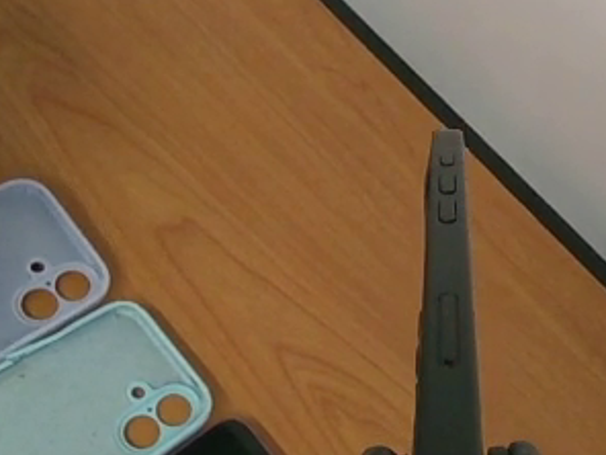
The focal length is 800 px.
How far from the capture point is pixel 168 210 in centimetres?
45.5

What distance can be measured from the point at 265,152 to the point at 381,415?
0.563ft

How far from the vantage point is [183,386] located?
1.312 ft

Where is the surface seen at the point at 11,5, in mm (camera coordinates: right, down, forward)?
(-171, -133, 504)

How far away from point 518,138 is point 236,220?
0.208 m

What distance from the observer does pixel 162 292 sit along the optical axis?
1.405 feet

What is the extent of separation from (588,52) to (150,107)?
26.3cm

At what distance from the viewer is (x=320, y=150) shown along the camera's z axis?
503mm

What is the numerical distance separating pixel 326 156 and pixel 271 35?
10.2 cm

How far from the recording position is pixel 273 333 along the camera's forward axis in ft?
1.412

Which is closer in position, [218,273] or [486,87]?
[218,273]

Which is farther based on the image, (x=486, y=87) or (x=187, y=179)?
(x=486, y=87)

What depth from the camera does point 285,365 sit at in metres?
0.422

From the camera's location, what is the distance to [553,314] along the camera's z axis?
0.479 m

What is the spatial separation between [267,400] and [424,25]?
28.7 cm

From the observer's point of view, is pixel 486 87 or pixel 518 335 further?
pixel 486 87

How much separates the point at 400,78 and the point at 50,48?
0.231 meters

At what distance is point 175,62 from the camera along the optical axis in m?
0.511

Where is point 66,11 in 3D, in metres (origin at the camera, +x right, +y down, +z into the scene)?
(-0.142, -0.132, 0.511)

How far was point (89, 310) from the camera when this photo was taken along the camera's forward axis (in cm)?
41.4

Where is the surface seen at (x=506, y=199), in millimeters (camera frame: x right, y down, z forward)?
(135, -18, 519)
